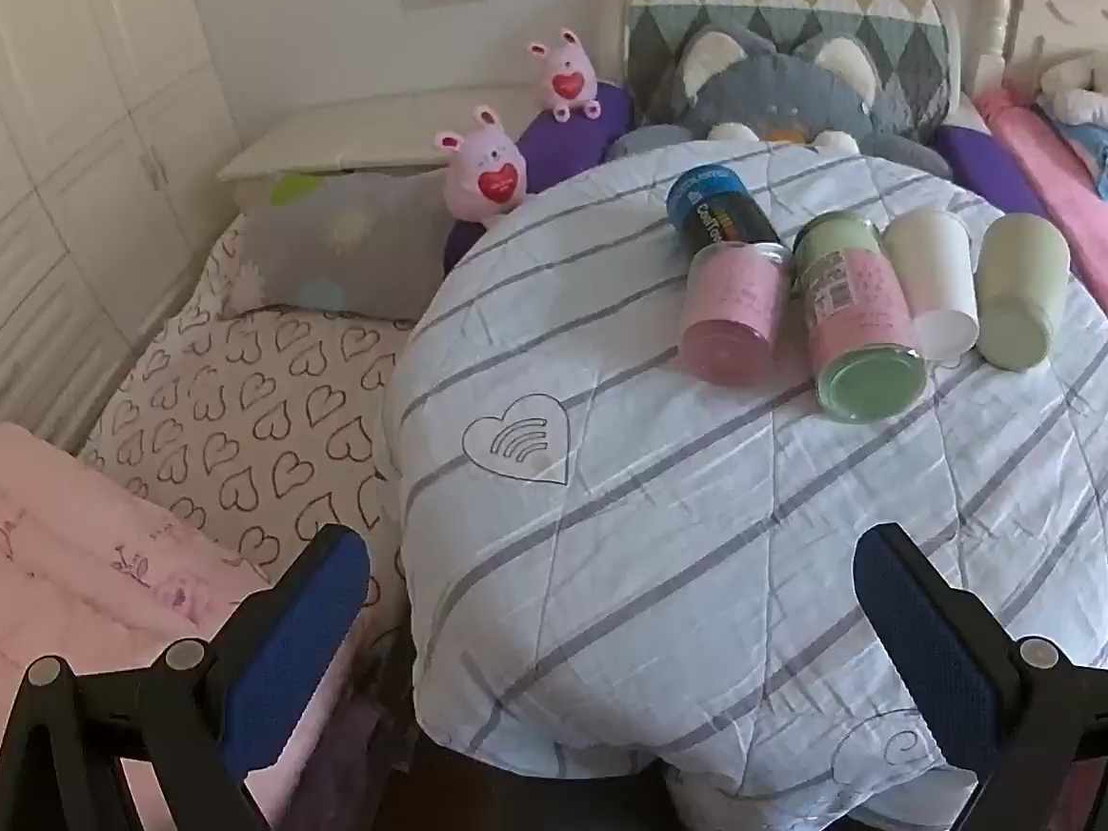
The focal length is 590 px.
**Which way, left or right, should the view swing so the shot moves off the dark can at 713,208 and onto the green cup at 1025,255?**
right

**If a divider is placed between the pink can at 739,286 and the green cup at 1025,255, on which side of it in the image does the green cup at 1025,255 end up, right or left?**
right

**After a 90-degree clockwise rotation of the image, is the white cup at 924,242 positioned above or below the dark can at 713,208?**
below

